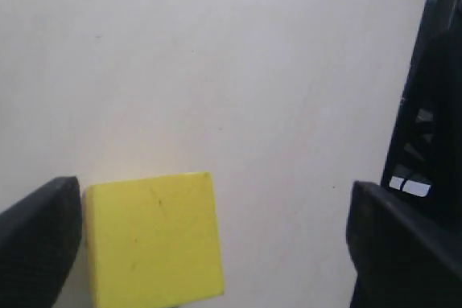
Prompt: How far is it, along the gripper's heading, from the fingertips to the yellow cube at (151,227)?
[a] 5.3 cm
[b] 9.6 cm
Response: a

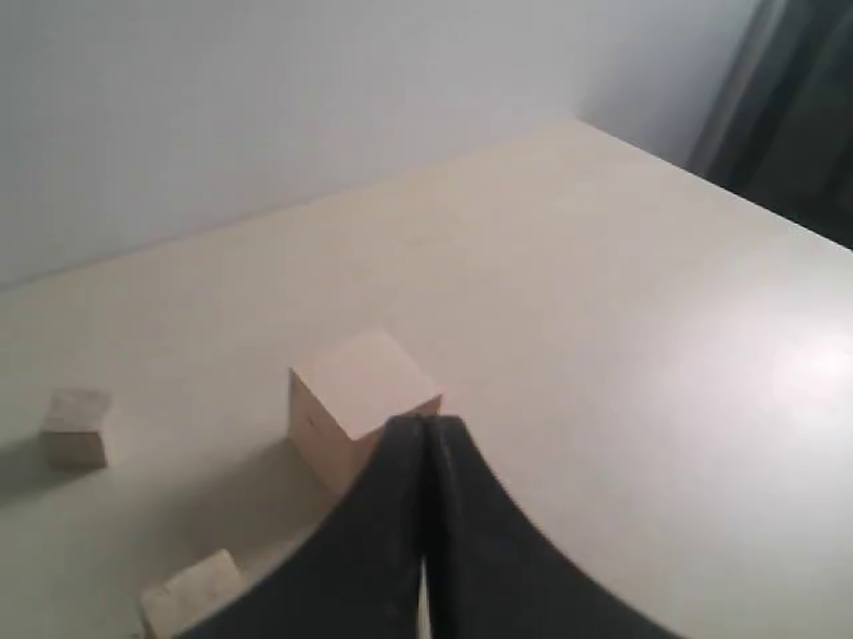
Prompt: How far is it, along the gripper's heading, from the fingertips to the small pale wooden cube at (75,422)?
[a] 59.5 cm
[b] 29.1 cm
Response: b

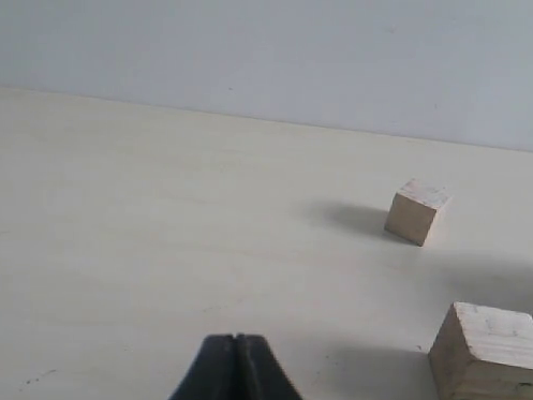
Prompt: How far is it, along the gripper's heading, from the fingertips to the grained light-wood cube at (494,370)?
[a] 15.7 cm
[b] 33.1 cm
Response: a

